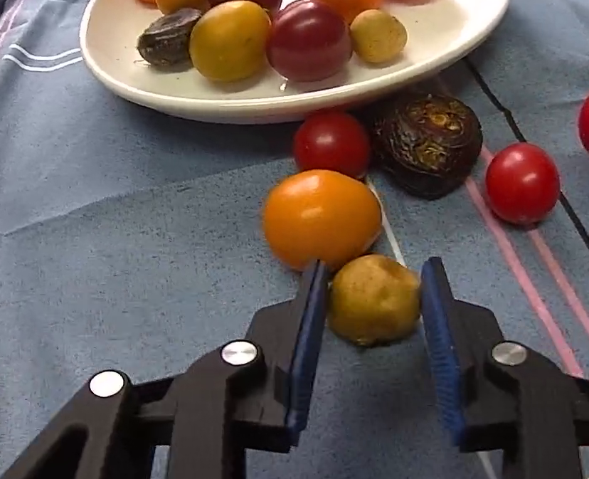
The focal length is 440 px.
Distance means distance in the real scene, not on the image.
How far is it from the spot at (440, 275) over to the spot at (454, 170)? 5.6 cm
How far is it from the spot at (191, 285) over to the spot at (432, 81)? 14.4 cm
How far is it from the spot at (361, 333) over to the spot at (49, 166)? 17.8 cm
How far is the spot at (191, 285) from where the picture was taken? 15.9 cm
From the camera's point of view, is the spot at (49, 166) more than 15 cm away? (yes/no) yes
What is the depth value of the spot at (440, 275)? 11.0 cm
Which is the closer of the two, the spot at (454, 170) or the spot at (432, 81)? the spot at (454, 170)
